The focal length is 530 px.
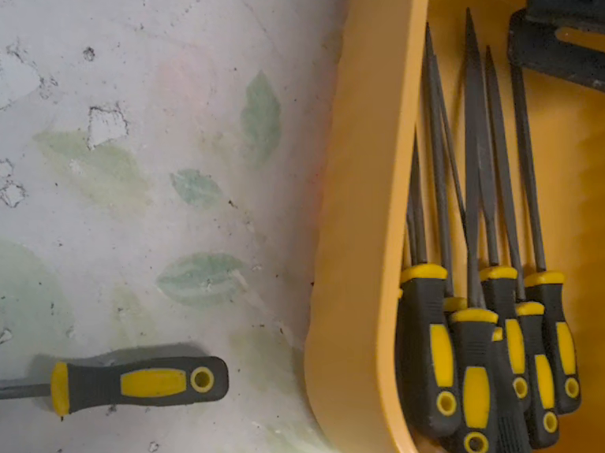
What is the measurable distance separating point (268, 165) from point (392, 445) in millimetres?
114

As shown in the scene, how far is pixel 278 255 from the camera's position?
8.32 inches

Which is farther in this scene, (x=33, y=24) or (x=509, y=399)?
(x=509, y=399)

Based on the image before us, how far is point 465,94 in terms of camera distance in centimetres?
26.6

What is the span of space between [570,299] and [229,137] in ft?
0.573

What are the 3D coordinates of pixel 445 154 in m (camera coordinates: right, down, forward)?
(0.059, -0.027, 0.255)

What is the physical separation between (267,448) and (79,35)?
157mm

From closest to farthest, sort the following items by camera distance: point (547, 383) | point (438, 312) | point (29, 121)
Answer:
point (29, 121)
point (438, 312)
point (547, 383)

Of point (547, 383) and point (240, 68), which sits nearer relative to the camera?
point (240, 68)

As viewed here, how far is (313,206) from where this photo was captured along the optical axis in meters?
0.224

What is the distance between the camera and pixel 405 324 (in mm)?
213

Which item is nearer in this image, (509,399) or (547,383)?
(509,399)

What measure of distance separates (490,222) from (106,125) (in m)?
0.170

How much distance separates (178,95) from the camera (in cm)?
20.5

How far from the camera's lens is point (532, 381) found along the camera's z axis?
237 millimetres

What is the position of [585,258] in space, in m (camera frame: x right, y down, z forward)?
(0.126, 0.017, 0.271)

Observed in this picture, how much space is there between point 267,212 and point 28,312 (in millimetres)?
96

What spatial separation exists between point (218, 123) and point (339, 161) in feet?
0.157

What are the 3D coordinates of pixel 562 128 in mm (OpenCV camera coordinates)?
(120, -40, 291)

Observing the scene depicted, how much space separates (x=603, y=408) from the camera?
0.810ft

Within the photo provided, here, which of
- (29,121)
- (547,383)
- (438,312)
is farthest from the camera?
(547,383)

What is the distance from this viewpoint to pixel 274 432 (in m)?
0.195

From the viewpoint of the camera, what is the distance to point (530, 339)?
0.243 meters
